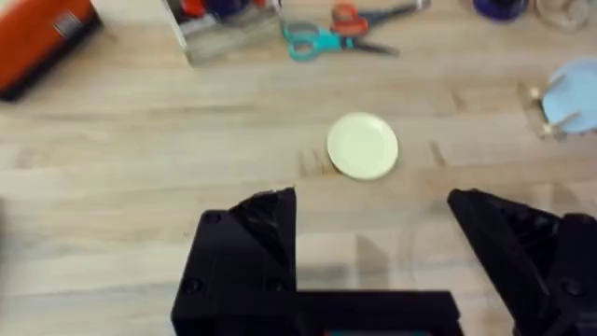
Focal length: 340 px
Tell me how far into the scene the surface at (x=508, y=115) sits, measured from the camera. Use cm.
Roughly 58.7 cm from the viewpoint.

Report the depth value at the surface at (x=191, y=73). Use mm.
That's 584 mm.

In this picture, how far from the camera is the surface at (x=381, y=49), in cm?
It's 61.2 cm away.

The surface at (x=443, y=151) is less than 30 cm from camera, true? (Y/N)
N

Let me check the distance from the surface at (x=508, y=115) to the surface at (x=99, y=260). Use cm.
69.3 cm or so.

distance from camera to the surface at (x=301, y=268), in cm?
Close to 49.2 cm.

